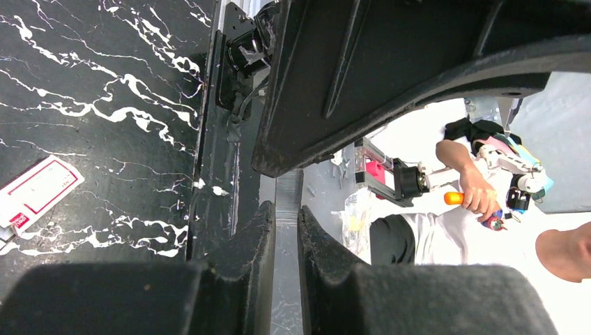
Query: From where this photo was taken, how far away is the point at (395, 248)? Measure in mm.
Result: 973 mm
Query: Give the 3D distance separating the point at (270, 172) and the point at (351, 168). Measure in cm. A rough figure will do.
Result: 72 cm
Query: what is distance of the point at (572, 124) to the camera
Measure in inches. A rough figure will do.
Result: 79 in
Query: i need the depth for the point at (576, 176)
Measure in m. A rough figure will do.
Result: 2.00 m
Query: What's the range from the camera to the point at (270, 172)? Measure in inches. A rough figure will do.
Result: 5 in
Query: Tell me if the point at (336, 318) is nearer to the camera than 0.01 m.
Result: No
